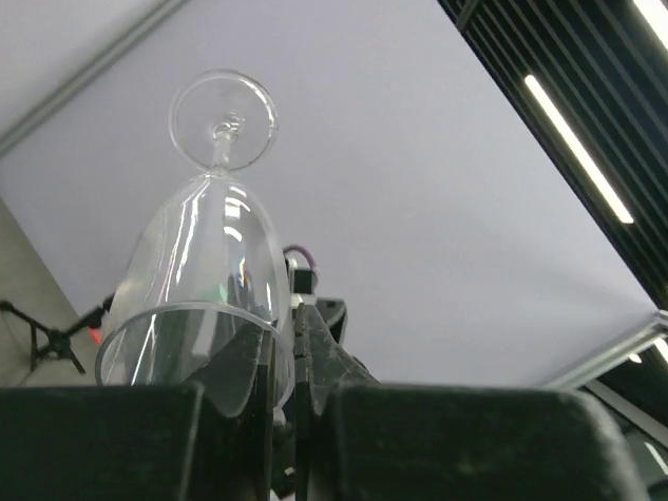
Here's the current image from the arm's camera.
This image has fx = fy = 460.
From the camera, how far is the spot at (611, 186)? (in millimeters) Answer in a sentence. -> That's 2867 mm.
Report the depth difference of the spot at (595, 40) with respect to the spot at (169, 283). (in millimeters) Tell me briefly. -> Around 2225 mm, I think.
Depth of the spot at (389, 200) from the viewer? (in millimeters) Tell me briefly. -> 887 mm.
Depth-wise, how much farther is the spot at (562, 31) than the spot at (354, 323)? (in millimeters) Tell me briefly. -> by 1642 mm
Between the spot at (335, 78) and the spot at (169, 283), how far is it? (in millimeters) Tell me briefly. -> About 823 mm apart.
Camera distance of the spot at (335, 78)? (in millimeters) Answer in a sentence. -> It's 878 mm away.
